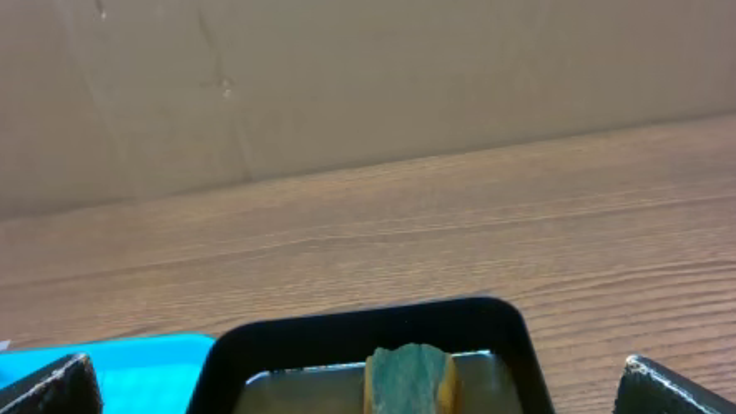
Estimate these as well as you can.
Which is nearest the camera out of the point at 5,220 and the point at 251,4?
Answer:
the point at 251,4
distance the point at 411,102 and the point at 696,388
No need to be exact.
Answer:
532 mm
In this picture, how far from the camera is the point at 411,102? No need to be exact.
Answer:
593 mm
